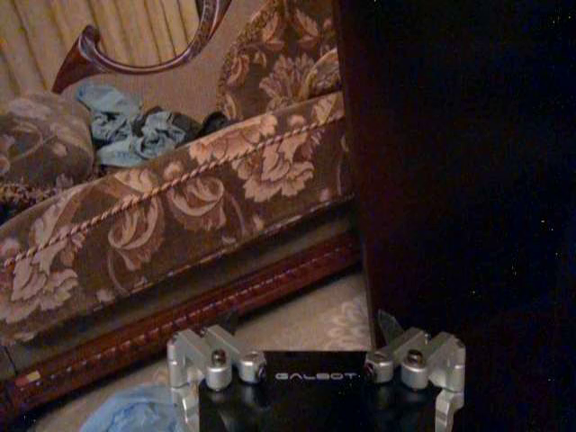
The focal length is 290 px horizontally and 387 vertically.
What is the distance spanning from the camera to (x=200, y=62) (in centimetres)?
151.4

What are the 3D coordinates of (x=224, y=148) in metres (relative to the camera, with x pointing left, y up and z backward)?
(0.167, 0.141, -0.741)

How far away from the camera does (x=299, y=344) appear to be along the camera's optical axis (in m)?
0.860

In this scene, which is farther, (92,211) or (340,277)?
(340,277)

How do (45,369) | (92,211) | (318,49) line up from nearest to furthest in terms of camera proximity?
(92,211) < (45,369) < (318,49)

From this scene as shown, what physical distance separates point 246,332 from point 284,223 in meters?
0.347

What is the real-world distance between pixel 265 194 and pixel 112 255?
1.255 ft

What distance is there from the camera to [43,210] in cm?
69.6

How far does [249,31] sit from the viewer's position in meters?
1.311

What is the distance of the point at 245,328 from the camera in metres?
0.965

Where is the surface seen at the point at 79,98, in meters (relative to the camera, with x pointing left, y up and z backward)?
(0.961, 0.424, -1.324)

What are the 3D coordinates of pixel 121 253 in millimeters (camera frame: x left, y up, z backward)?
(405, -56, -696)

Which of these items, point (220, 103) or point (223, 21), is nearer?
point (220, 103)

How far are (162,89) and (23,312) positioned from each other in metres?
1.035

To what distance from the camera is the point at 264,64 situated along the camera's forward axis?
128.8cm

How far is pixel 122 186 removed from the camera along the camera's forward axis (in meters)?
0.706

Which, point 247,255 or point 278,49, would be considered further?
point 278,49

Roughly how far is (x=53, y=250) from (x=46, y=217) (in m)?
0.067

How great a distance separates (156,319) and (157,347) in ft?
0.214

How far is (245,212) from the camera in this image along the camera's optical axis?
74.0cm

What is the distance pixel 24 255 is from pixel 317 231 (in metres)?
0.729

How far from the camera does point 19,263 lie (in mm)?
658

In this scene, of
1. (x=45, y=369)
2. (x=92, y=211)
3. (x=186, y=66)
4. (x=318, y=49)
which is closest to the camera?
(x=92, y=211)
